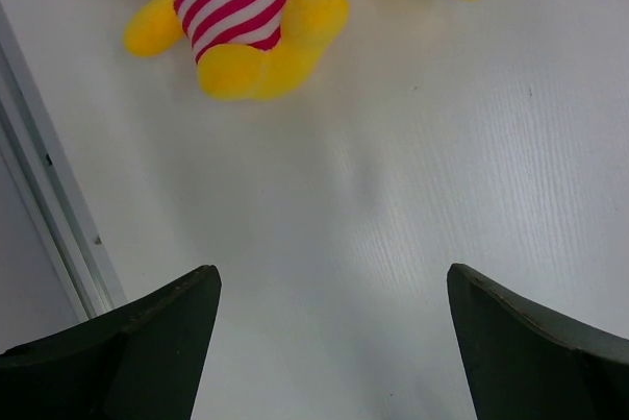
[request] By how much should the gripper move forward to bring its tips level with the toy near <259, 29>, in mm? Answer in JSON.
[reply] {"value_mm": 150}
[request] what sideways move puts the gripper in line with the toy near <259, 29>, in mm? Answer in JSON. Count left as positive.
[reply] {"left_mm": 42}
